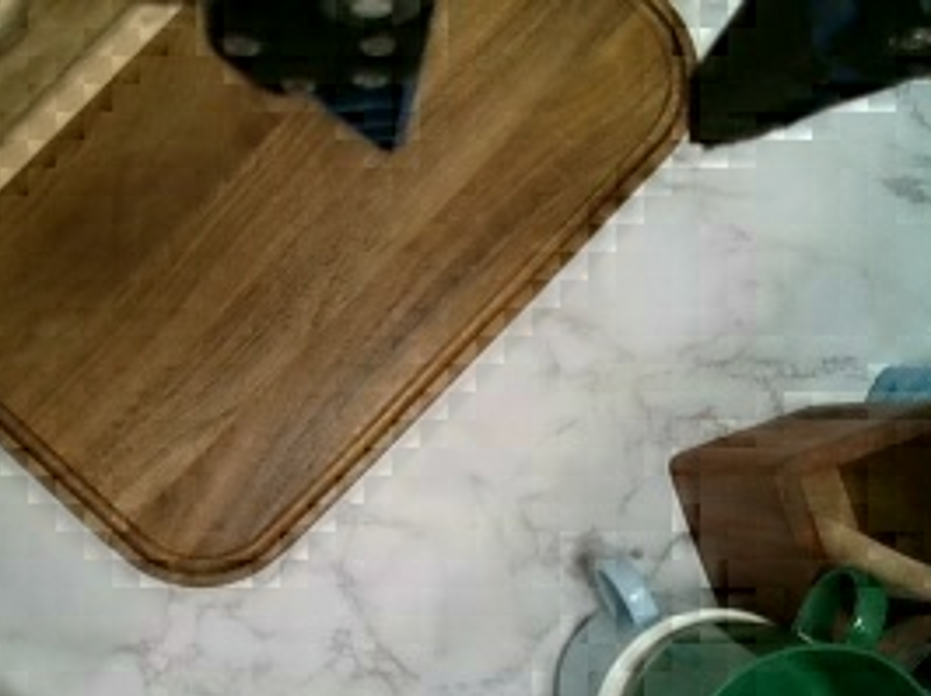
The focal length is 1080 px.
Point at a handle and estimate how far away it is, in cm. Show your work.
Position in the image: (820, 613)
Edges: (802, 602), (882, 612)
Size in pixels = sqrt((882 - 802)**2 + (612 - 602)**2) = 81 px
Real size ~ 3.3 cm
Depth = focal length * real size / size in pixels = 1080 * 3.3 / 81 = 44.0 cm
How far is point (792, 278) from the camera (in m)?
0.569
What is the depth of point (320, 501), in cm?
53.6
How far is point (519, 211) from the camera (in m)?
0.543
